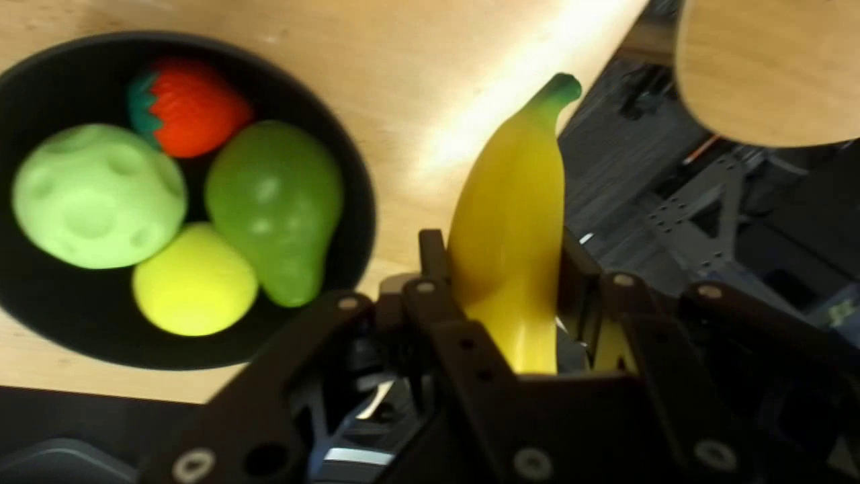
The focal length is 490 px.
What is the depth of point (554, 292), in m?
0.150
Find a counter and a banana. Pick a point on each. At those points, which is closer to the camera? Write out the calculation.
Counter: at (396, 61), depth ~ 25.9 cm
Banana: at (510, 208), depth ~ 14.6 cm
Depths: 14.6 < 25.9
Answer: banana
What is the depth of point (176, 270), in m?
0.233
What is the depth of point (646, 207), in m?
1.439
